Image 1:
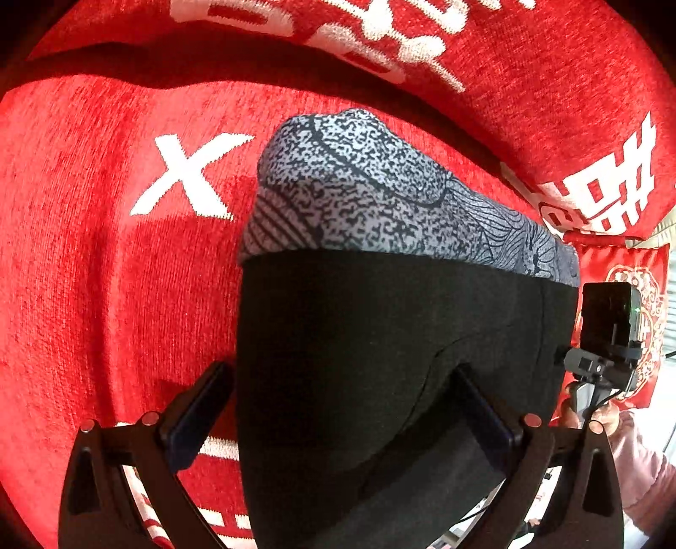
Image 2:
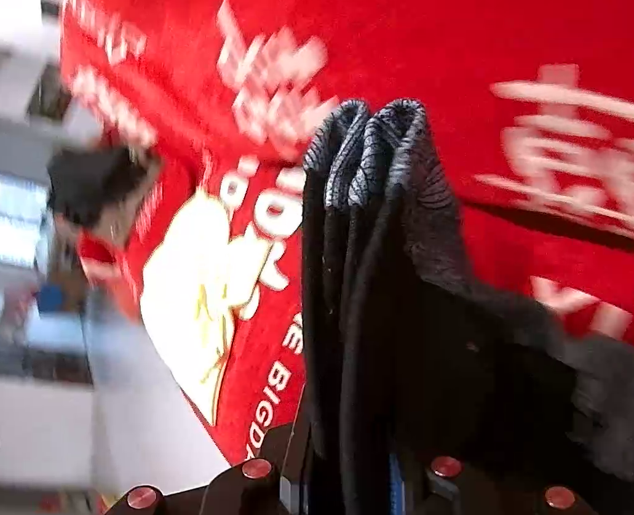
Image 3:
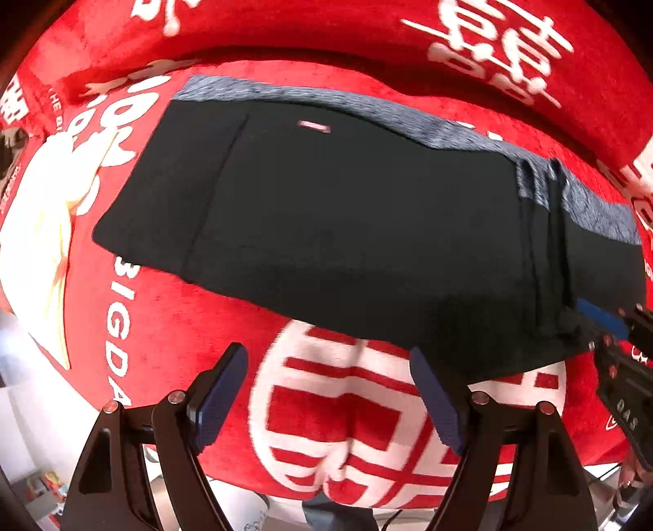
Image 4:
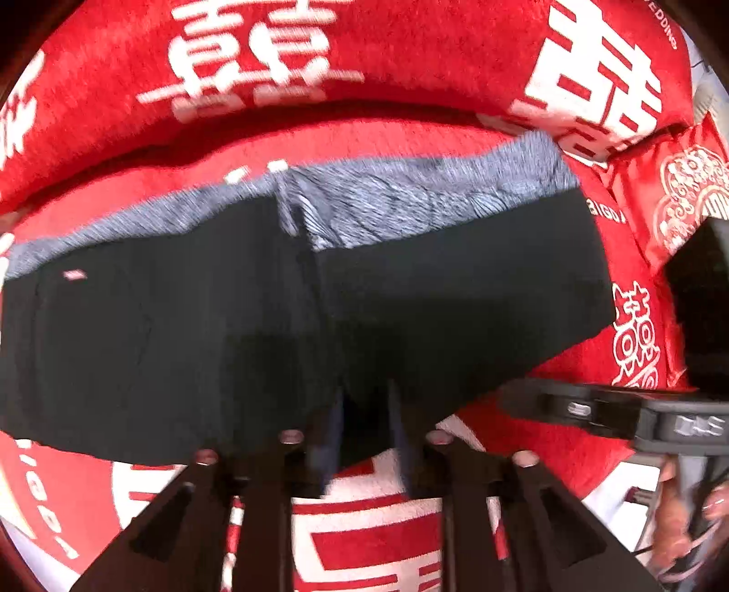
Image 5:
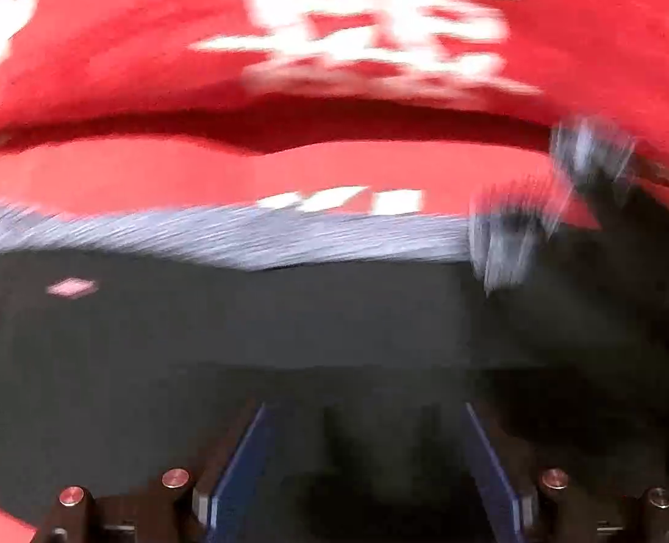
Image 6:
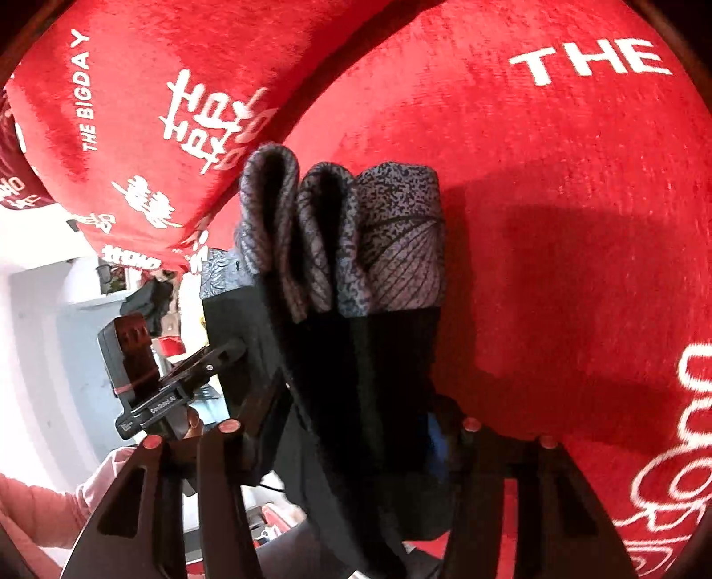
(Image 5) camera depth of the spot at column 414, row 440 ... 0.148 m.
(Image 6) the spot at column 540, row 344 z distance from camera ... 0.094 m.
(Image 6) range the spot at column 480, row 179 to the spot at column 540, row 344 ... 0.080 m.
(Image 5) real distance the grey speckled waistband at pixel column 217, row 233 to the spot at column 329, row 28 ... 0.128 m.
